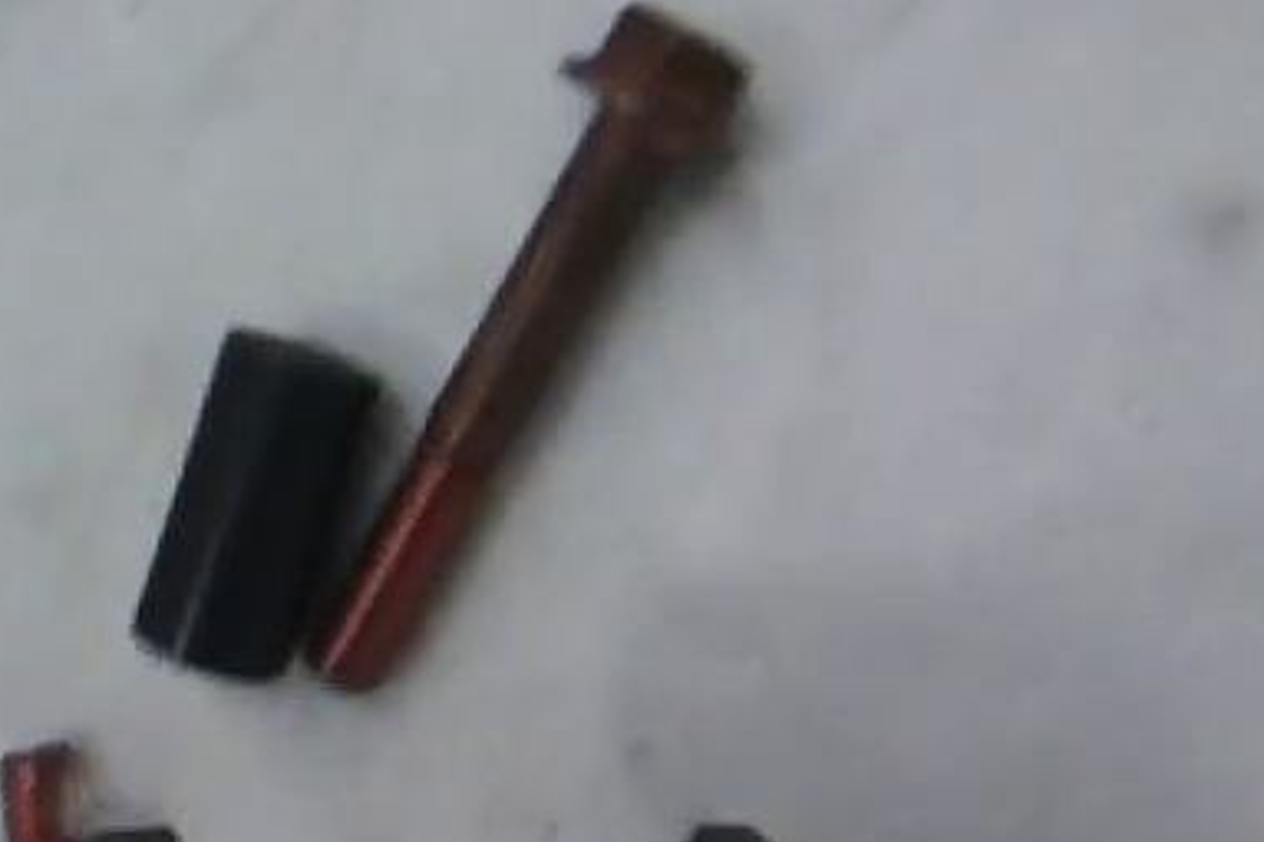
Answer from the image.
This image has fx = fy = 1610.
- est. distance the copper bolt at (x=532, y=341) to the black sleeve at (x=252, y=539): 3.5 centimeters
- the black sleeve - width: 1.9 centimeters
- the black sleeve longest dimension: 3.6 centimeters
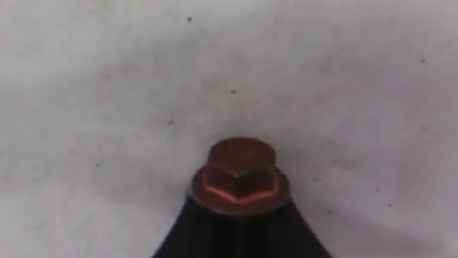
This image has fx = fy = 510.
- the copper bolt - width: 2.0 centimeters
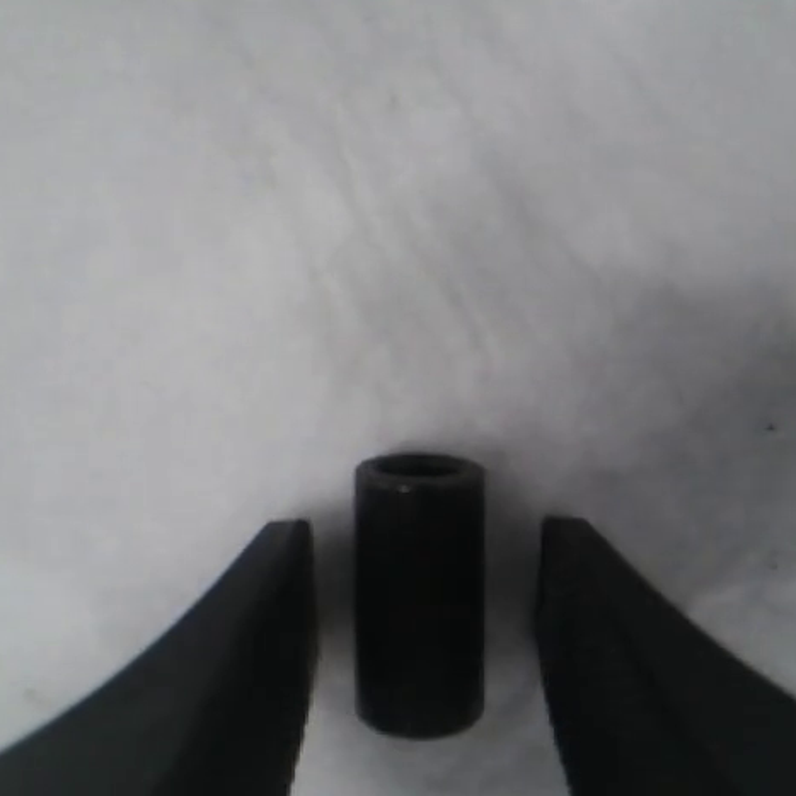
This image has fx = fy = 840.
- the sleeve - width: 1.7 centimeters
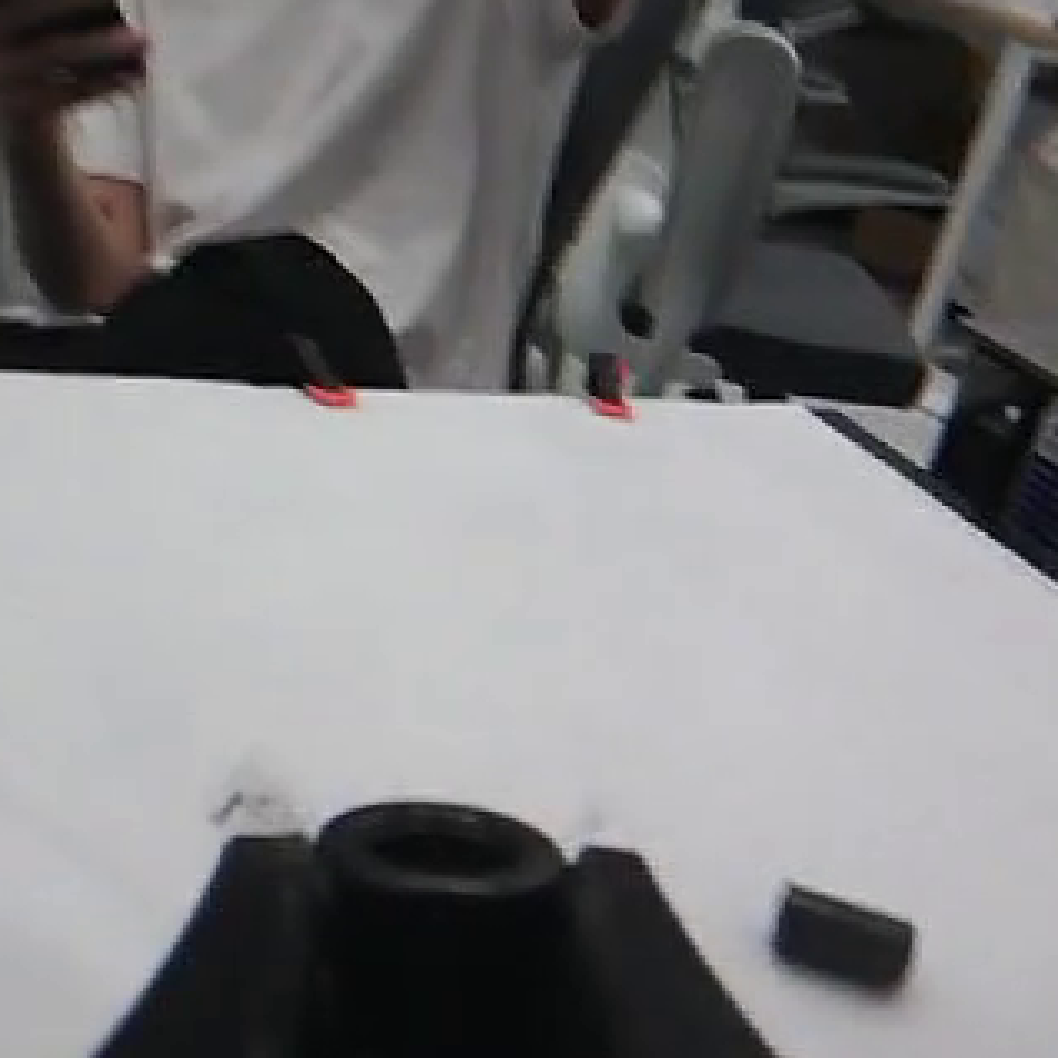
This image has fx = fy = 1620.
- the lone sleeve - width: 2.1 centimeters
